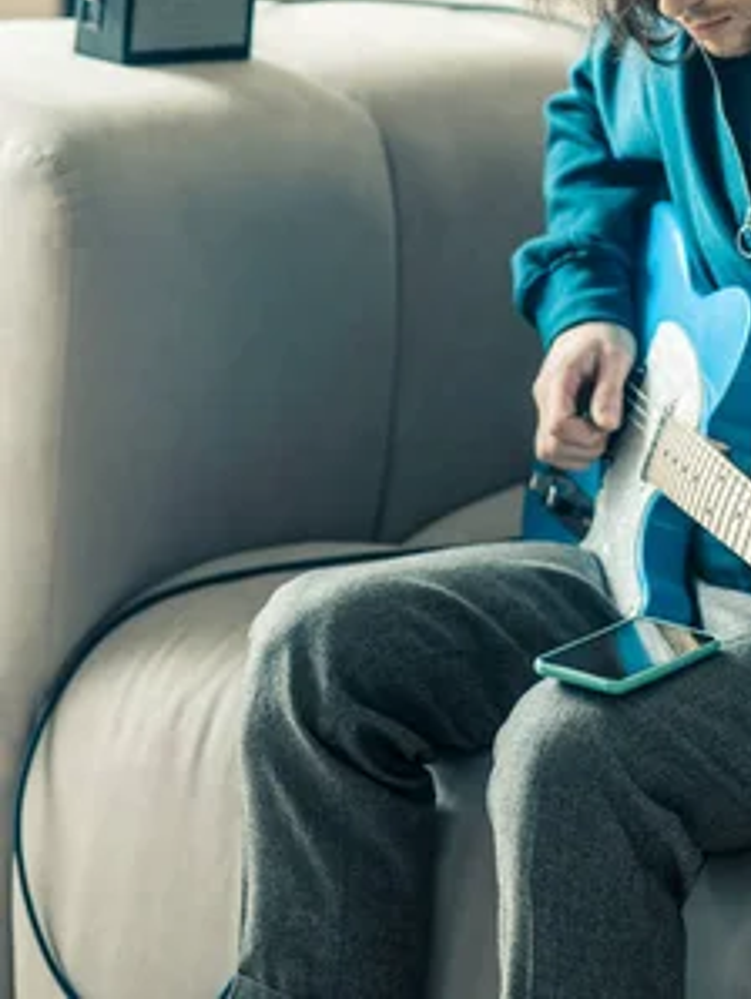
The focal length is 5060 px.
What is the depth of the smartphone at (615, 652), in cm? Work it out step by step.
Edges: (535, 669), (718, 649)
Real span across the view ≈ 14.5 cm
Span in pixels = √((718 − 535)² + (669 − 649)²) = 184 px
Distance = focal length × real span ÷ span in pixels = 5060 × 14.5 ÷ 184 = 398.8 cm
